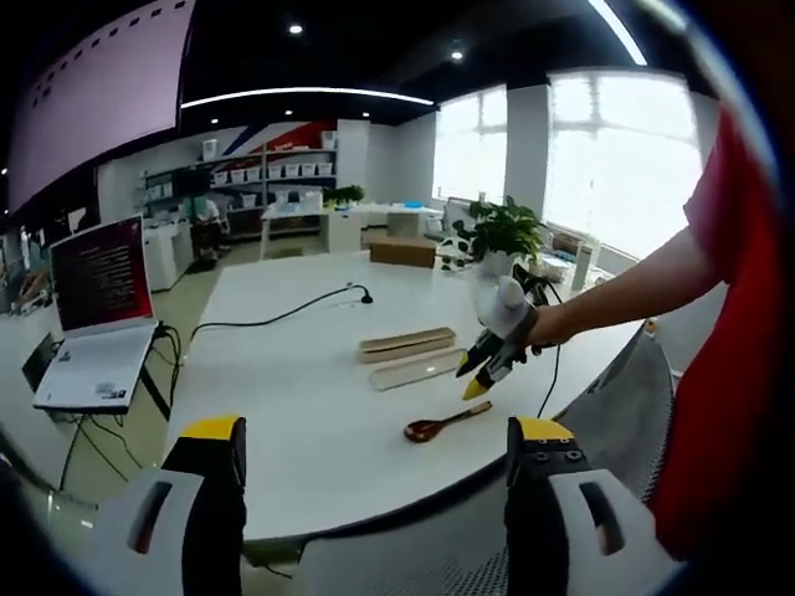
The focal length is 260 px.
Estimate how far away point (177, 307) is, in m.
2.296
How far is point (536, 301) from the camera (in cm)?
82.3
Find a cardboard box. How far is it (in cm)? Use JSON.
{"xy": [395, 251], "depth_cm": 117.8}
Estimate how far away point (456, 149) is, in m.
3.879
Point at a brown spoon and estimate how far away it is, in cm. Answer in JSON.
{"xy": [420, 431], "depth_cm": 37.8}
